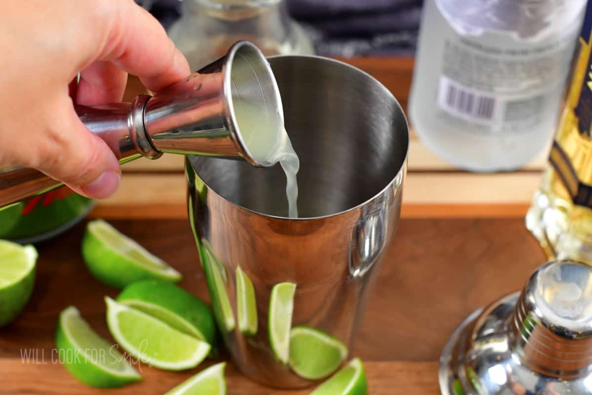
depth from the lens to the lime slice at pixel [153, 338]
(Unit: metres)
0.486

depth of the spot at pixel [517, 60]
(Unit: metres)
0.528

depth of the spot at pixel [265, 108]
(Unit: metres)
0.430

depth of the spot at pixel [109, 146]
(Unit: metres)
0.415

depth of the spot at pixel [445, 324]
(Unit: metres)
0.510

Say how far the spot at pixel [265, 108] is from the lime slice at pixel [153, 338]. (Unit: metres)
0.125

